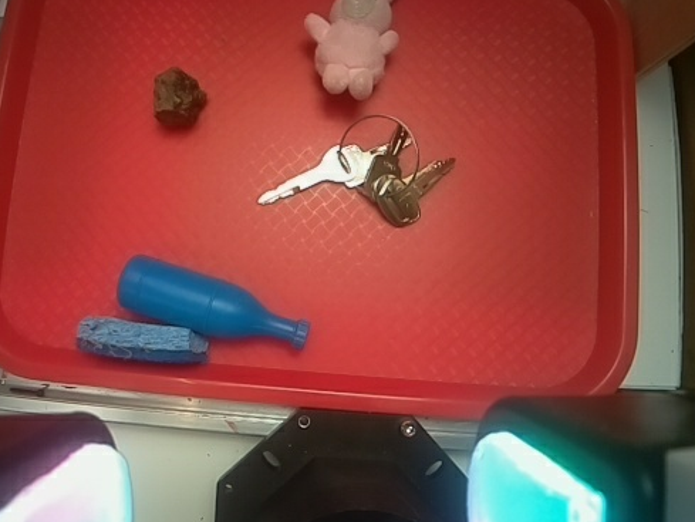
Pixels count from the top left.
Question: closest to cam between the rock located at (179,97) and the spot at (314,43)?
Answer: The rock located at (179,97).

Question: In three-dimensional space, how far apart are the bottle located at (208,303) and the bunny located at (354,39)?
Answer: 0.180 meters.

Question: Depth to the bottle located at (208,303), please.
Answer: 0.260 meters.

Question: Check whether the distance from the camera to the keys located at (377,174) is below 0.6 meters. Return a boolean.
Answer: True

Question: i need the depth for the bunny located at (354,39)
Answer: 0.283 meters.

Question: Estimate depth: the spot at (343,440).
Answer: 0.271 meters.

